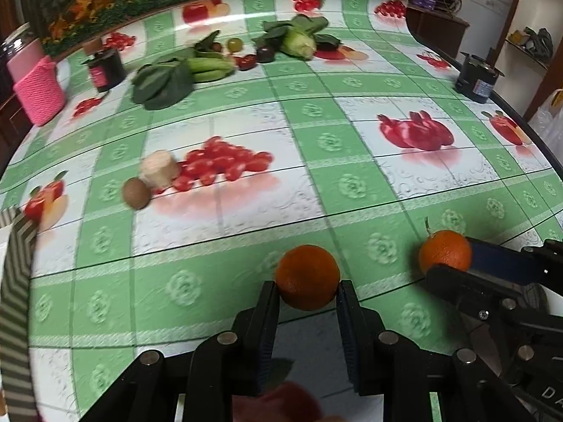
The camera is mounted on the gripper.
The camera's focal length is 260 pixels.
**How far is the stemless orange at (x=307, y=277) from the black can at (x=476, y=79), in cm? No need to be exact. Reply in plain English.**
The estimated distance from the black can at (x=476, y=79) to the stemless orange at (x=307, y=277) is 37cm.

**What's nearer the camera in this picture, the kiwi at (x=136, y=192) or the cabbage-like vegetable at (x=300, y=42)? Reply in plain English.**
Between the kiwi at (x=136, y=192) and the cabbage-like vegetable at (x=300, y=42), the one that comes first in depth is the kiwi.

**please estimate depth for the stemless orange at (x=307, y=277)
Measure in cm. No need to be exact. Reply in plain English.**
The stemless orange at (x=307, y=277) is at a depth of 11cm.

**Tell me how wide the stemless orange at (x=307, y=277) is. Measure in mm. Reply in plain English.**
For the stemless orange at (x=307, y=277), the width is 29mm.

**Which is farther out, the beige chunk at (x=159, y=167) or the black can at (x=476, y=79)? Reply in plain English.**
Checking the beige chunk at (x=159, y=167) against the black can at (x=476, y=79), the farther from the camera turns out to be the black can.

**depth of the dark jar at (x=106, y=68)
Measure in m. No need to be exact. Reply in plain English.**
From the lens, the dark jar at (x=106, y=68) is about 0.25m away.

